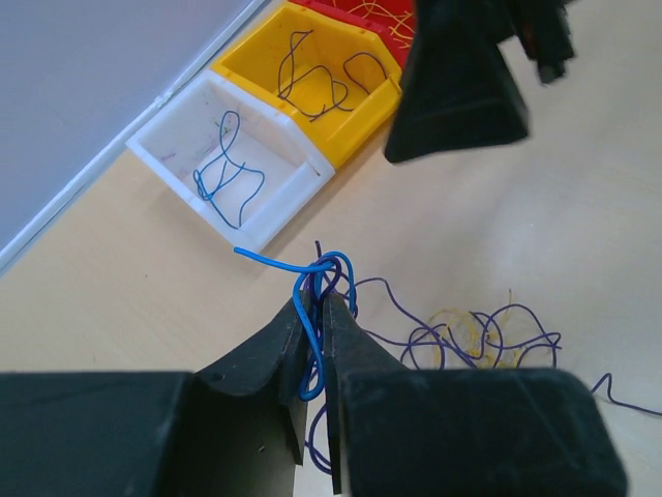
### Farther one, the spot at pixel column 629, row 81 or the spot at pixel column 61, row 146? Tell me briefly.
The spot at pixel column 61, row 146 is deeper.

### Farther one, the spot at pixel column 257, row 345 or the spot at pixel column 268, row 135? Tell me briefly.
The spot at pixel column 268, row 135 is deeper.

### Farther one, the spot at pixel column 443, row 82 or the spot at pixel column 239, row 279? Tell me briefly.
The spot at pixel column 239, row 279 is deeper.

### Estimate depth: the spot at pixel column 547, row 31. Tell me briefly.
Its depth is about 16.1cm.

